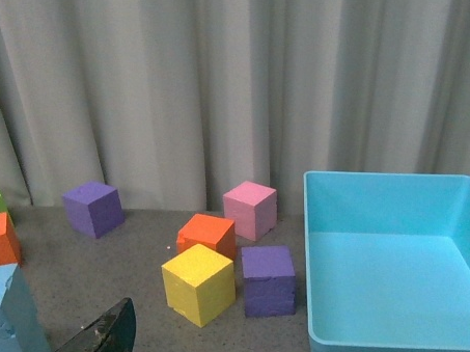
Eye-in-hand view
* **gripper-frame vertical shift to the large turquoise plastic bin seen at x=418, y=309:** down by 0.27m
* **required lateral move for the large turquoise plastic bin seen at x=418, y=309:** right
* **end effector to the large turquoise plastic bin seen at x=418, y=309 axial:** 0.30m
